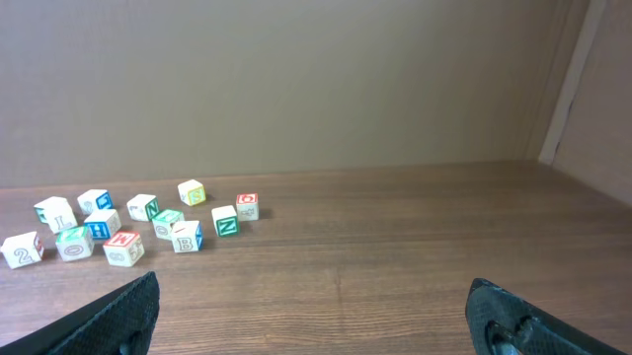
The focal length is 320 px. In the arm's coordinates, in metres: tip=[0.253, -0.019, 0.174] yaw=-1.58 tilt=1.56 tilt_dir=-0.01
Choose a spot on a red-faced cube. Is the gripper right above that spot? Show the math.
Red-faced cube: at (123, 249)
Spot straight below the gripper: below the picture
Gap right in the picture ≈ -0.230 m
Gap up in the picture ≈ 0.235 m
Picture right, in the arm's axes = (cos(yaw), sin(yaw)) = (cos(-1.58), sin(-1.58)) = (-0.009, -1.000)
Picture up, in the arm's axes = (-sin(yaw), cos(yaw)) = (1.000, -0.009)
Move = gap right * picture right + gap up * picture up = -0.230 * (-0.009, -1.000) + 0.235 * (1.000, -0.009) = (0.237, 0.228) m
New position = tip + move = (0.253, -0.019) + (0.237, 0.228) = (0.490, 0.209) m
Length of the move = sqrt(0.237^2 + 0.228^2) = 0.329 m
Lined up (within 0.02 m)? 0.329 >= 0.02, so no
